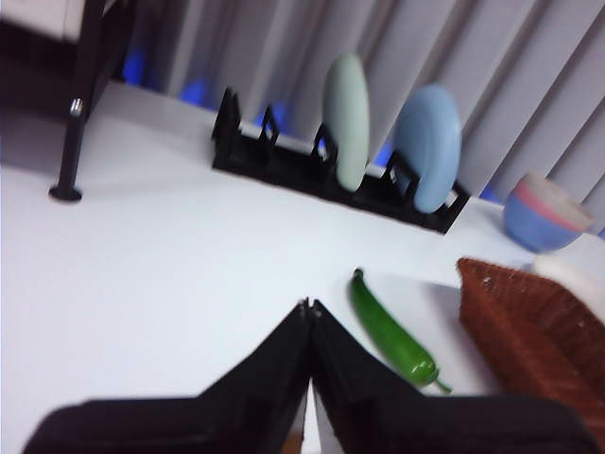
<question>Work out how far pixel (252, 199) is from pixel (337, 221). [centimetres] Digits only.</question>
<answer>12.3</answer>
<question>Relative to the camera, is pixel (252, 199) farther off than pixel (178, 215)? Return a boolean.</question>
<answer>True</answer>
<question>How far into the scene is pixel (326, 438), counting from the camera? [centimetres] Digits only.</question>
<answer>9.6</answer>
